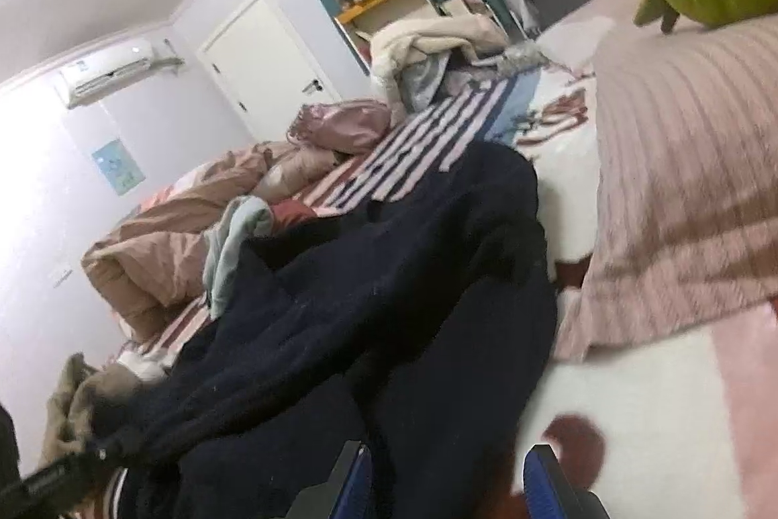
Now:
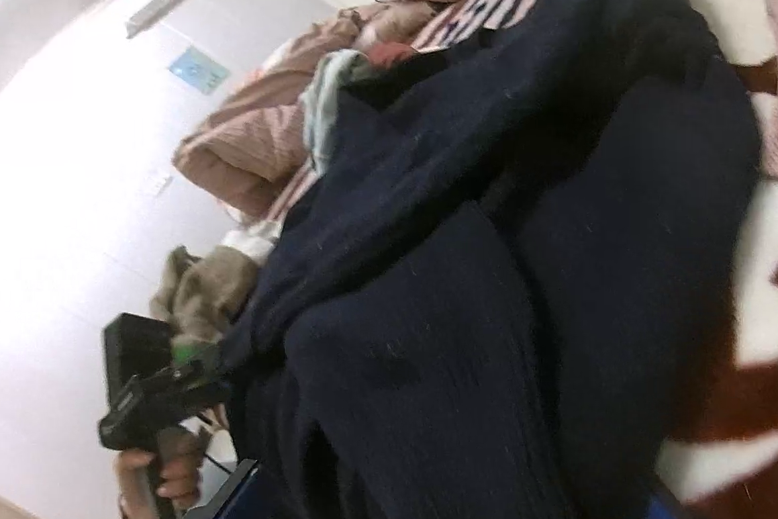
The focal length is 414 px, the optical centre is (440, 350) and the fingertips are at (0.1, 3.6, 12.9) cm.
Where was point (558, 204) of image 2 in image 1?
[405, 384]
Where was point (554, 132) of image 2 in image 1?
[409, 320]
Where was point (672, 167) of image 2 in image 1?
[487, 357]
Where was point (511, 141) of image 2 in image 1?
[378, 330]
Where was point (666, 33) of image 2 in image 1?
[504, 240]
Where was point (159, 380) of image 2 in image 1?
[46, 475]
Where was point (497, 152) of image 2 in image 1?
[363, 335]
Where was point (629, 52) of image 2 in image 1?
[475, 254]
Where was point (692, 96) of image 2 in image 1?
[514, 295]
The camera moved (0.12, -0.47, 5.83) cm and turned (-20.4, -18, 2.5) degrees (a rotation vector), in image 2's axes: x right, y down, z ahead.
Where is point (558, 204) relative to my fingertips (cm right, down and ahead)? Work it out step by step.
Match in image 1: (405, 384)
Lens distortion: too large to triangulate
Estimated depth ≈ 15.4 cm
Right of the camera ≈ 4.7 cm
Down from the camera ≈ -5.8 cm
From the fingertips = (right, down, depth) - fingertips = (4.7, -5.8, 15.4) - (0.1, 3.6, 12.9) = (4.6, -9.4, 2.5) cm
Would closing now pinch that exact spot? no
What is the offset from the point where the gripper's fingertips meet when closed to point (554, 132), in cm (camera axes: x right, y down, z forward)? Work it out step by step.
Match in image 1: (409, 320)
Lens distortion: too large to triangulate
Estimated depth ≈ 16.9 cm
Right of the camera ≈ 5.3 cm
Down from the camera ≈ -10.2 cm
From the fingertips = (right, down, depth) - fingertips = (5.3, -10.2, 16.9) - (0.1, 3.6, 12.9) = (5.2, -13.8, 4.0) cm
Would closing now pinch that exact spot? no
